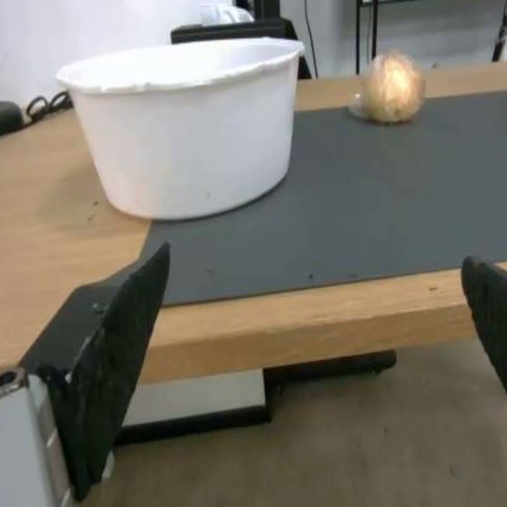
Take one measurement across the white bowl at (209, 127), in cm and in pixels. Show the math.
Real size: about 18.2 cm
Opposite edges: (87, 141), (292, 119)
Size in the image = sqrt((292 - 87)^2 + (141 - 119)^2) = 206 px
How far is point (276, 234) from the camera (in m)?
0.318
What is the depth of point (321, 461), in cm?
110.0
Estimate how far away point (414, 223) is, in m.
0.317
